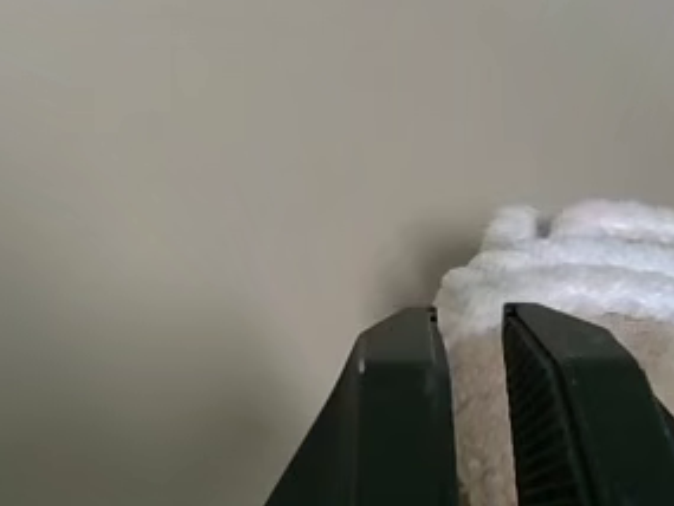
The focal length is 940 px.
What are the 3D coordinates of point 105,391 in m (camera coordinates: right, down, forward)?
(-0.037, 0.022, 0.151)

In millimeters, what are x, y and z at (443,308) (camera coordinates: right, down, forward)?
(20, 11, 175)

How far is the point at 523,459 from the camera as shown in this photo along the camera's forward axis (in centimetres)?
8.4

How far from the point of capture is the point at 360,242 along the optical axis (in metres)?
0.21

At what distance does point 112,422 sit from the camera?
0.482 feet

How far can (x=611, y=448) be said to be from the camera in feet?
0.23

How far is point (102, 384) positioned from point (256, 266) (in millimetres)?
46

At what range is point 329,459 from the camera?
0.07 metres

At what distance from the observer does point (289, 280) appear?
18.8 cm

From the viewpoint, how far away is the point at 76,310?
0.16m

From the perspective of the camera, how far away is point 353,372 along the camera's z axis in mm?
79

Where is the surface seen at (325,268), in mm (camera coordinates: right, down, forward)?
(-2, 3, 197)

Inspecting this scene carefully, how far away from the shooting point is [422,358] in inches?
3.19
